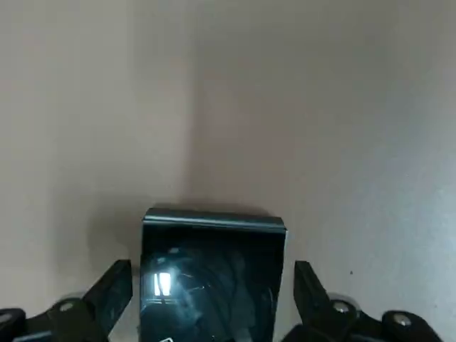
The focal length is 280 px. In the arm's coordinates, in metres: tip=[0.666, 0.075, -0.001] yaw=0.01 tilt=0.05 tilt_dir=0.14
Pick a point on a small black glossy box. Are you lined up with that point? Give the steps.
Small black glossy box: pixel (208, 274)
Going straight down, the gripper lands at: (214, 264)
Gap right in the image ~ -0.002 m
Gap up in the image ~ 0.005 m, ignoring height (the point only appears below the landing spot because of the viewpoint)
Image right, in the arm's axes = (cos(yaw), sin(yaw)) = (cos(0.01), sin(0.01)) = (1.000, 0.010)
Image up, in the arm's axes = (-sin(yaw), cos(yaw)) = (-0.010, 1.000)
Move = gap right * image right + gap up * image up = -0.002 * (1.000, 0.010) + 0.005 * (-0.010, 1.000) = (-0.002, 0.005) m
Goal = tip + move = (0.666, 0.075) + (-0.002, 0.005) = (0.664, 0.080) m
Length of the move = sqrt((-0.002)**2 + 0.005**2) = 0.005 m
Lined up (within 0.02 m)? 0.005 < 0.02, so yes
